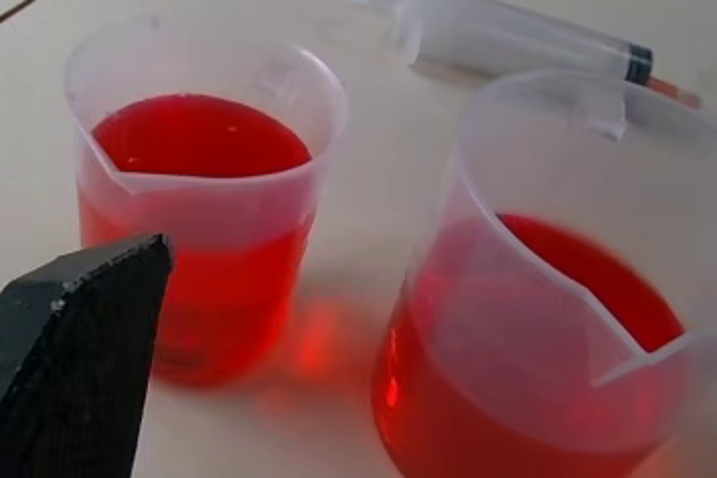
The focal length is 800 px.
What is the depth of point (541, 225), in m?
0.255
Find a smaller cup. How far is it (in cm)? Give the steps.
Position in the image: (122, 61)
Edge pixels: (78, 185), (309, 228)
Size in pixels = sqrt((309 - 78)^2 + (228 - 185)^2) = 235 px
Real size: about 6.2 cm
Depth = focal length * real size / size in pixels = 800 * 6.2 / 235 = 21.1 cm
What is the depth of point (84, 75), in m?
0.216
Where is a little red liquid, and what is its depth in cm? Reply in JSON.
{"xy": [213, 345], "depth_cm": 23.1}
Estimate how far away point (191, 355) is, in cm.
23.1
